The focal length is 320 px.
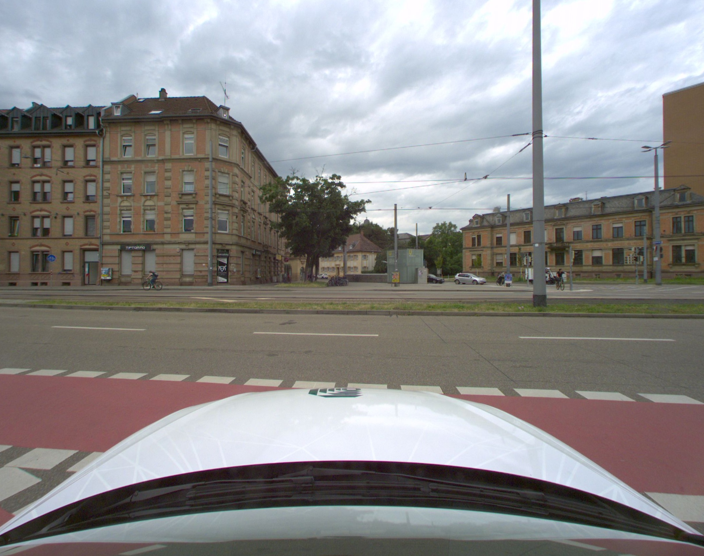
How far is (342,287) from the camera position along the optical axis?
28.9m

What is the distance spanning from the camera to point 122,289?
2574 cm

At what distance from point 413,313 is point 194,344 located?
21.2 feet

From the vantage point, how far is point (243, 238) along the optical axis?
3187 cm

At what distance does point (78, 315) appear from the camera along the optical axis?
10.5 meters

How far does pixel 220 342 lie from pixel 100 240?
30115mm

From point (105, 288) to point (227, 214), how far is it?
12.2 metres

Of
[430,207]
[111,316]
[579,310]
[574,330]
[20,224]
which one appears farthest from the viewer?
[20,224]

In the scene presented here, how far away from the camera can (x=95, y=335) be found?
290 inches

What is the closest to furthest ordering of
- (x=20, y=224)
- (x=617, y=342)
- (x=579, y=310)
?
(x=617, y=342)
(x=579, y=310)
(x=20, y=224)

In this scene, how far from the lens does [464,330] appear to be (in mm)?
7745

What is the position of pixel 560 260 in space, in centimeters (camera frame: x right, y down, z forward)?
(4206, -356, 6797)

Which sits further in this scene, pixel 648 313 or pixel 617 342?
pixel 648 313

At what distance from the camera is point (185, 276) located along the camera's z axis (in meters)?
28.1

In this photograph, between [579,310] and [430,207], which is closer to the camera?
[579,310]

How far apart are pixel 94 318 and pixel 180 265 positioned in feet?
66.2

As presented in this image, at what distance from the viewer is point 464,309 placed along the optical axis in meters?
10.7

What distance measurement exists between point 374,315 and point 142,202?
28103mm

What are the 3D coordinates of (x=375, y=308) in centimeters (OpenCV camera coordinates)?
(73, 100, 1071)

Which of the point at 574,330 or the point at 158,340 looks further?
the point at 574,330

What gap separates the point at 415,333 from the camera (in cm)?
747

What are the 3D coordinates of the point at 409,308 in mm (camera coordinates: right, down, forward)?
(1826, 955, 10565)

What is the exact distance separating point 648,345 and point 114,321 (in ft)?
42.6
